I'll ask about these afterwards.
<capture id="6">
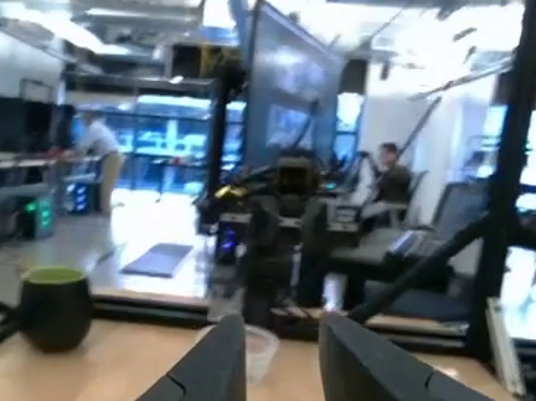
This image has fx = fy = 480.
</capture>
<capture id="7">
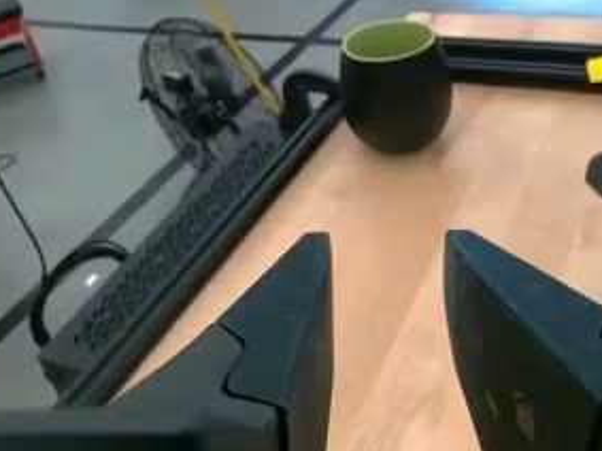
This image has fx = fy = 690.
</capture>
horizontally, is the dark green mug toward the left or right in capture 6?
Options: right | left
left

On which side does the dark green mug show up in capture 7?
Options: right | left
right

